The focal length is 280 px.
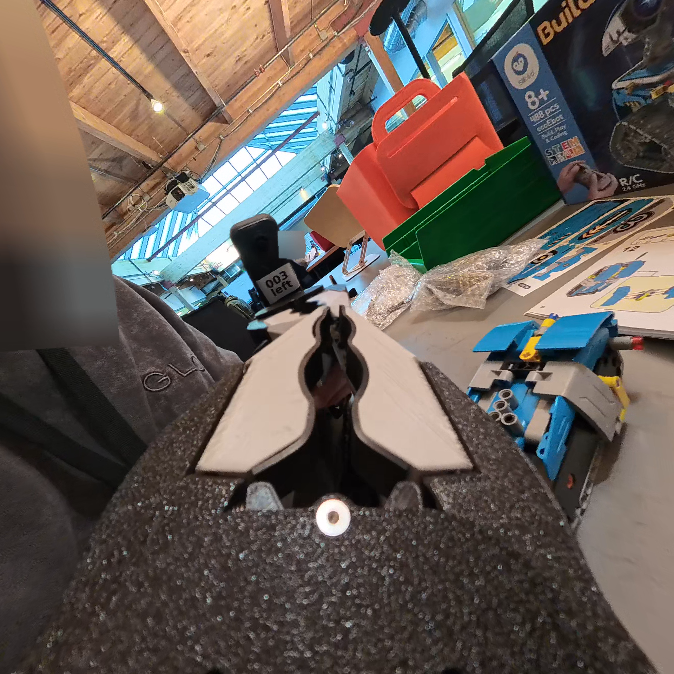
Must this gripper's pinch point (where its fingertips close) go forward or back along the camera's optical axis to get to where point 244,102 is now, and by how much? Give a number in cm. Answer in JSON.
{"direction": "forward", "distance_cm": 408.5}

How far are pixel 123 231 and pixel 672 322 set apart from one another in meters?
5.830

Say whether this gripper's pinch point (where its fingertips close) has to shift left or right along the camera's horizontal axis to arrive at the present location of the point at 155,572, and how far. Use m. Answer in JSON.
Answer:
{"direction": "left", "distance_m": 0.028}

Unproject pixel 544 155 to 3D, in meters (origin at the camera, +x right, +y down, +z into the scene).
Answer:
(0.287, -0.251, 0.391)

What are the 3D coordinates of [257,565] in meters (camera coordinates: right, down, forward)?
(-0.013, 0.037, 0.046)

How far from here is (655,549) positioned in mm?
115

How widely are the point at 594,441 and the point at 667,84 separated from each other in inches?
13.38

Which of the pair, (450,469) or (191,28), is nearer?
(450,469)

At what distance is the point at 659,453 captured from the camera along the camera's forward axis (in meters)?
0.138

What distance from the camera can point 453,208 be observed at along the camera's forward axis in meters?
0.429

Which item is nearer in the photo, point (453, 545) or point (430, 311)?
point (453, 545)

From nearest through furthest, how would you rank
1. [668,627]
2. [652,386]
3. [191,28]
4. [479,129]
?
[668,627] < [652,386] < [479,129] < [191,28]

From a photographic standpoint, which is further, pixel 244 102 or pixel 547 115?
pixel 244 102

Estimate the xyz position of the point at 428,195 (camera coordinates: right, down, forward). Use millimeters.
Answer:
(202, -314, 628)

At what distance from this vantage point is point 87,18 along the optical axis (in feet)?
7.844

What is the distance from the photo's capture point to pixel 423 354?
343 millimetres

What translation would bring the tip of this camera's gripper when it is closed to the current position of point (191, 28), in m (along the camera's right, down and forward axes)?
(-1.558, -3.276, 2.869)

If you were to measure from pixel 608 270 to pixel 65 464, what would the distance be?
0.448 m

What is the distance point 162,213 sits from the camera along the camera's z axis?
4.546 meters

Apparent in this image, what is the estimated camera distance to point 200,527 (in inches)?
1.98

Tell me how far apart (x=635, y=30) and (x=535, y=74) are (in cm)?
9.9

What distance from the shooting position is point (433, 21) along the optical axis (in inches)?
172.74

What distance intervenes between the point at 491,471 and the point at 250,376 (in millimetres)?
69

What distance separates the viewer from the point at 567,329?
16.1 centimetres

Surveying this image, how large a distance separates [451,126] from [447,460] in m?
0.745

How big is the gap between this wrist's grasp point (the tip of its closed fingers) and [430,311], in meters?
0.311

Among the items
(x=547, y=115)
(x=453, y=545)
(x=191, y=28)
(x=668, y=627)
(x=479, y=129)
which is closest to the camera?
(x=453, y=545)
